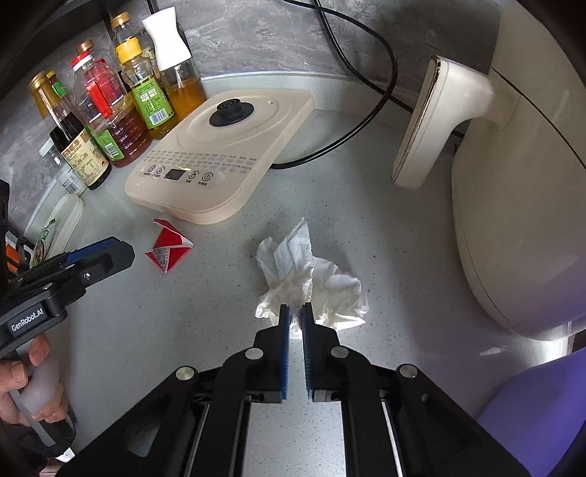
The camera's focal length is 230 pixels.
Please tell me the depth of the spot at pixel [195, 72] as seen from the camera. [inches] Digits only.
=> 9.2
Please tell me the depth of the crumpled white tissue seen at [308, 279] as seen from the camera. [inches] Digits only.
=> 5.4
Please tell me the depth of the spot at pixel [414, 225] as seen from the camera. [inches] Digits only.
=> 6.6
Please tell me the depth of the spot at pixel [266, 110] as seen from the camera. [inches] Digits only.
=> 8.9
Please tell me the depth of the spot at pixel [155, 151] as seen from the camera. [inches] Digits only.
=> 8.7
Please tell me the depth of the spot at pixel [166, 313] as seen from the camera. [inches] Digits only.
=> 6.1
